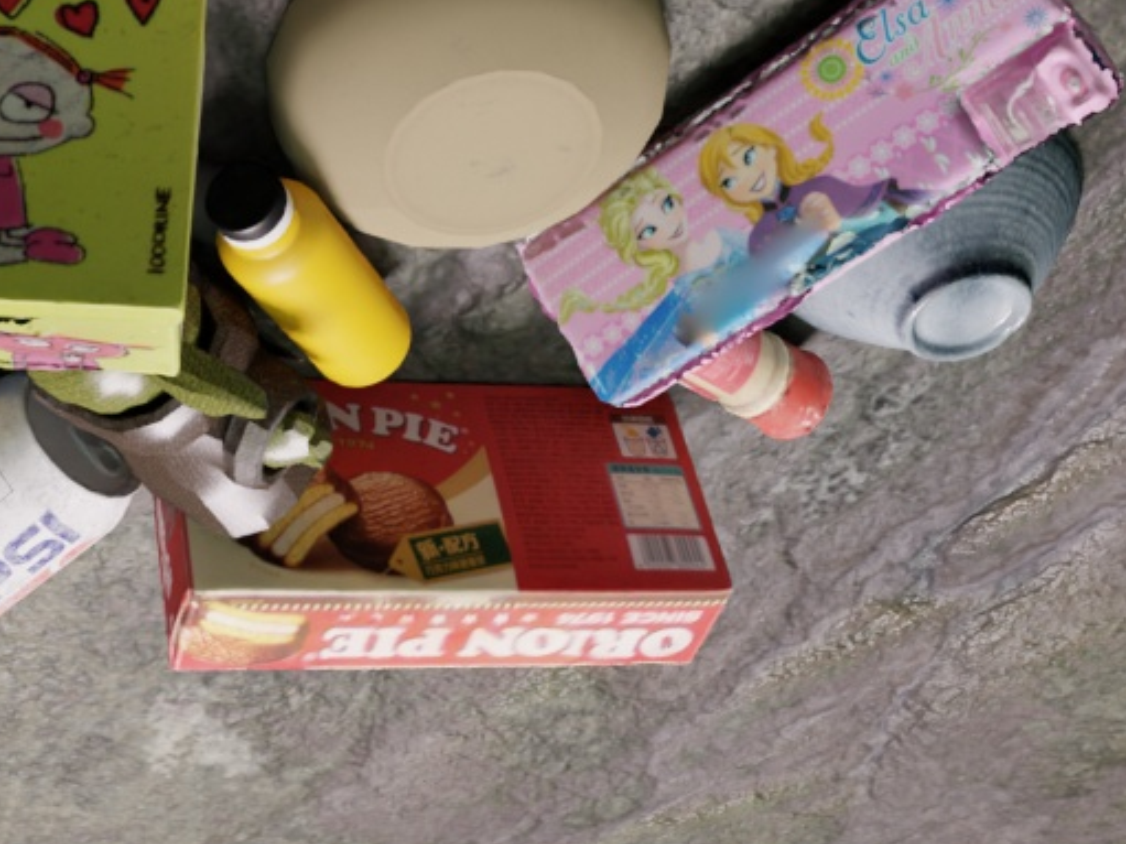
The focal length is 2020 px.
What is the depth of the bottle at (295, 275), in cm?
77.1
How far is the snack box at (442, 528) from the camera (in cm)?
87.2
